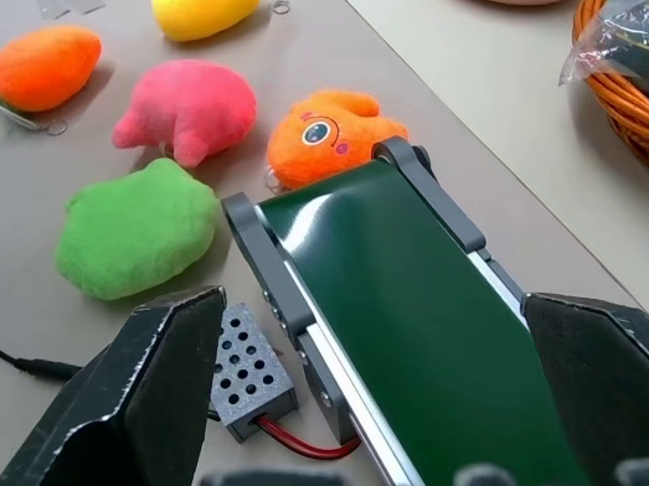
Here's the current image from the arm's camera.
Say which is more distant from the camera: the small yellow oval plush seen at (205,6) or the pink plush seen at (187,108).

The small yellow oval plush.

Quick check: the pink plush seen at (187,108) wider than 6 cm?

Yep.

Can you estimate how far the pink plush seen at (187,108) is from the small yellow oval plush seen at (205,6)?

15.8 cm.

